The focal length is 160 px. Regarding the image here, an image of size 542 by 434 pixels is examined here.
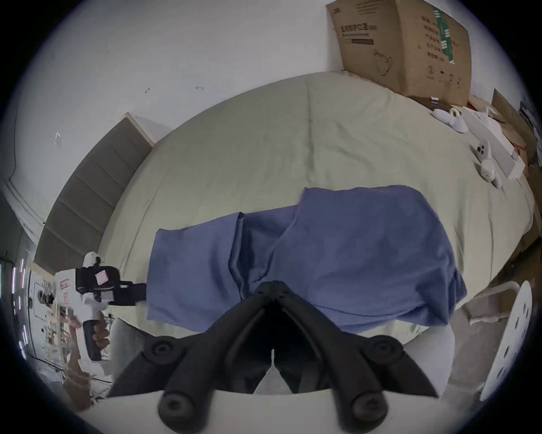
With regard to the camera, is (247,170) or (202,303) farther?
(247,170)

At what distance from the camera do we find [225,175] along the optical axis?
13.19 inches

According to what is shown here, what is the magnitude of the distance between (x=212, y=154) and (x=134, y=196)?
0.452 m

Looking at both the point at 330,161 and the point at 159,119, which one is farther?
the point at 159,119

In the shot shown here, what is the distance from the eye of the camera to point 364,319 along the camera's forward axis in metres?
0.126

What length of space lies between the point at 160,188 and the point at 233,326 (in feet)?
1.731

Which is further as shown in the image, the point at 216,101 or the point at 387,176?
the point at 216,101

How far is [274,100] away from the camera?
521mm

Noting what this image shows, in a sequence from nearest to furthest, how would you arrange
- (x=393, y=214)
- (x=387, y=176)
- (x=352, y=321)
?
1. (x=352, y=321)
2. (x=393, y=214)
3. (x=387, y=176)

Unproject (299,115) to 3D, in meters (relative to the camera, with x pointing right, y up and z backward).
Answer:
(0.079, 0.281, -0.384)

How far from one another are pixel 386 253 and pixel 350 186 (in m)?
0.113

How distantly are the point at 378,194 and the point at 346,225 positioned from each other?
0.068 metres

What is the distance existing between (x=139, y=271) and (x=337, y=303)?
40.6 centimetres

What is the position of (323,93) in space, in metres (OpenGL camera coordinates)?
(0.190, 0.442, -0.444)

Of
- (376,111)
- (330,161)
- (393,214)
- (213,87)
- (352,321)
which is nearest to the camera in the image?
(352,321)

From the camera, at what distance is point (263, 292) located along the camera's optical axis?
9.1 cm

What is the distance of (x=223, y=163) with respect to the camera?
365 mm

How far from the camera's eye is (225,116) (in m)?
0.589

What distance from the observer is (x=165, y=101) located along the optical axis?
2.501 feet

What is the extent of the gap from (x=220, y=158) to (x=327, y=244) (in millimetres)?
337

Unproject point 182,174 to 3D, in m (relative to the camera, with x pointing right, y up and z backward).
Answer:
(-0.265, 0.128, -0.422)

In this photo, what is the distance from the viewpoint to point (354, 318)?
5.16 inches

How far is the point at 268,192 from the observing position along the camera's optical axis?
0.871 feet
